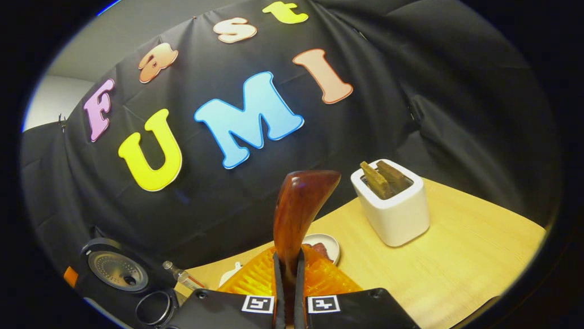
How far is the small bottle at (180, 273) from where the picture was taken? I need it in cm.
Close to 42.1 centimetres.

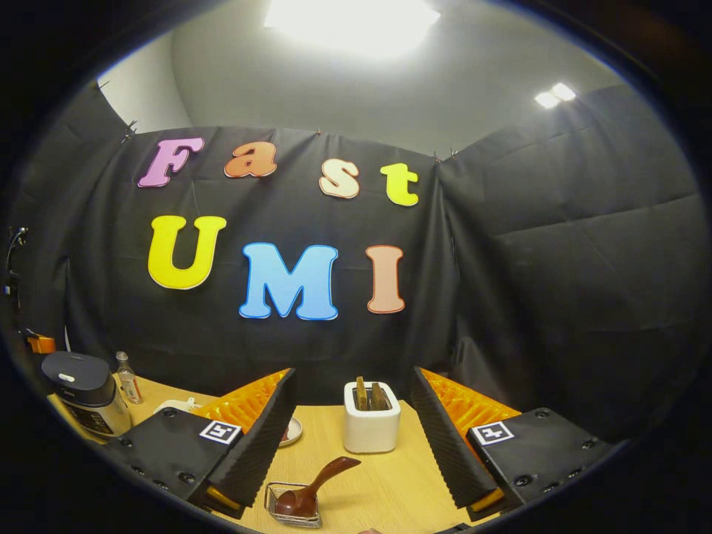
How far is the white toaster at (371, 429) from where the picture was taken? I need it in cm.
Close to 38.5 centimetres.

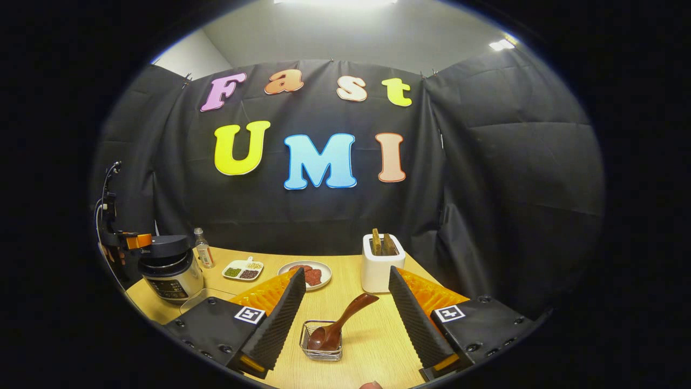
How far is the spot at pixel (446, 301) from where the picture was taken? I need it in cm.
Close to 7.3 centimetres.

